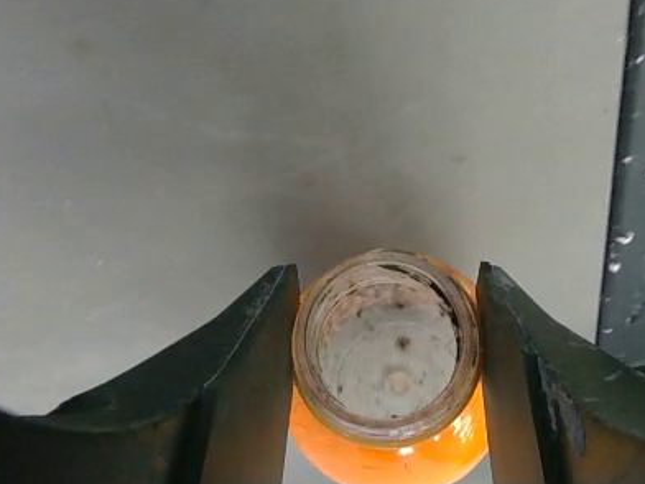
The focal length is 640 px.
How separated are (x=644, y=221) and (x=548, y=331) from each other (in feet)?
0.43

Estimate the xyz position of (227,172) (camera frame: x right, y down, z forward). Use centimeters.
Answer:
(-2.7, -2.0, 18.8)

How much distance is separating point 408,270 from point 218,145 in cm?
7.1

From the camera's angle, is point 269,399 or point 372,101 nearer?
point 269,399

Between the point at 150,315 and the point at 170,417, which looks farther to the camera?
the point at 150,315

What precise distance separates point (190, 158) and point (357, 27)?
0.202 ft

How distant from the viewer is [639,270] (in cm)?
23.0

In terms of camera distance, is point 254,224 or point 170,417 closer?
point 170,417

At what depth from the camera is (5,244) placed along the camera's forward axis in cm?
20.6

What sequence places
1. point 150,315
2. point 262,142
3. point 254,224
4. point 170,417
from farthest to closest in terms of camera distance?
point 150,315 → point 254,224 → point 262,142 → point 170,417

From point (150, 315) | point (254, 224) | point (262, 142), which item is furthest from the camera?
point (150, 315)

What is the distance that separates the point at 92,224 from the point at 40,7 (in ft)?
0.24

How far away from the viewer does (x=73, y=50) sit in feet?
0.51

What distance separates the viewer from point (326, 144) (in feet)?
0.59

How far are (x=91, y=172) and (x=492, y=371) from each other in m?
0.12

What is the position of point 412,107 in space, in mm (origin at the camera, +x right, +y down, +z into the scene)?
(25, -37, 172)

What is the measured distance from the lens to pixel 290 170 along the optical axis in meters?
0.19

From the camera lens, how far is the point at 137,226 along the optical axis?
7.99 inches

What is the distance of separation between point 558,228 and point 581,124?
0.05 meters

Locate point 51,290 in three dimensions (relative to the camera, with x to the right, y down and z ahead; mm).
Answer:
(-90, 16, 225)

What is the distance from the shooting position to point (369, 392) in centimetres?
13.4

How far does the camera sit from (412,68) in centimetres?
16.3

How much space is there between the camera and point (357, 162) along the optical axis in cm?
18.7
